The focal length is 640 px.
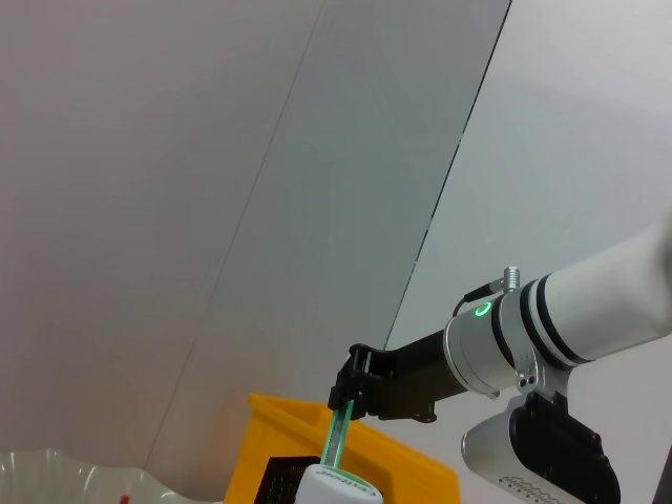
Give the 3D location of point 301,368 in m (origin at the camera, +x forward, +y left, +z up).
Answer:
(0.801, 0.034, -0.142)

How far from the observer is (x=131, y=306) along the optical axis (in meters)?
0.560

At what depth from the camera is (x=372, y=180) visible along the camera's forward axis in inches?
32.32

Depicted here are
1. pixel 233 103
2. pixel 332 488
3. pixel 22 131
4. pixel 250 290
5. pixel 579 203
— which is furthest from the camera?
pixel 579 203

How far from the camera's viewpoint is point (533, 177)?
93.6 centimetres

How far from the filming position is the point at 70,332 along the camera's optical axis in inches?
20.35

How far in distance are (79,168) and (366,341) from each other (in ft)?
1.763

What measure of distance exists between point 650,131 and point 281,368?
23.39 inches

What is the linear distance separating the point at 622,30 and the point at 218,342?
723 mm

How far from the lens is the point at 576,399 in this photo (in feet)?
2.822

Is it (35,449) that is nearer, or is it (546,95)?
(35,449)

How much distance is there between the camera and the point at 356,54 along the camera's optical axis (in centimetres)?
72.4

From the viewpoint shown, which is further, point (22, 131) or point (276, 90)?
point (276, 90)

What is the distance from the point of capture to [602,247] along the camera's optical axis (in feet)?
2.894

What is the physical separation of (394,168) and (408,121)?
6.6 cm

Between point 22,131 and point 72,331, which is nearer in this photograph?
point 22,131

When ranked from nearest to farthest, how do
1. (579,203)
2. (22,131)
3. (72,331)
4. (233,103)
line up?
(22,131) < (72,331) < (233,103) < (579,203)

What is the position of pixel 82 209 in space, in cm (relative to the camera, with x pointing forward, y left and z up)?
(49.6, 19.0, 3.5)

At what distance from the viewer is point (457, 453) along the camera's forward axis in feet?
2.977

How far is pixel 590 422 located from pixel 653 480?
0.098m

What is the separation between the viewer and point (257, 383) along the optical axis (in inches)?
28.96

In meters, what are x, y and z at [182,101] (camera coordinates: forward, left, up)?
(0.545, 0.124, 0.131)

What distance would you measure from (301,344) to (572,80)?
0.555 m
